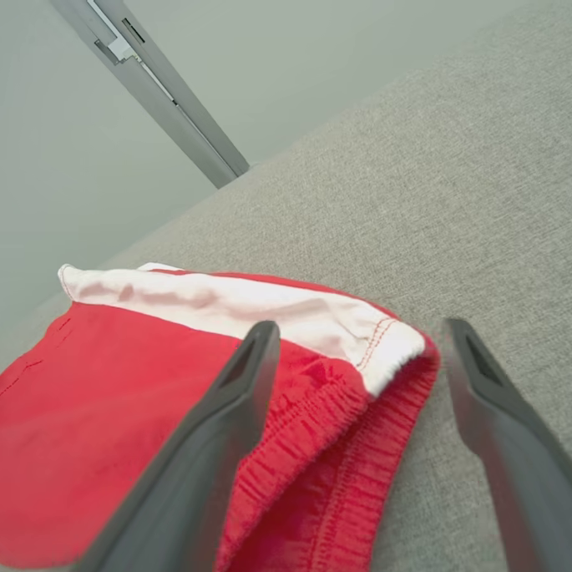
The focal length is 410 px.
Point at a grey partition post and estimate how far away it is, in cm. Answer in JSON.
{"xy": [106, 26], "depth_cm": 51.6}
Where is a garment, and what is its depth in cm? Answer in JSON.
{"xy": [150, 353], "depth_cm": 22.1}
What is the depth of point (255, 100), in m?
0.619
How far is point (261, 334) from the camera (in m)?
0.098
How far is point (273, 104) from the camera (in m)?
0.627
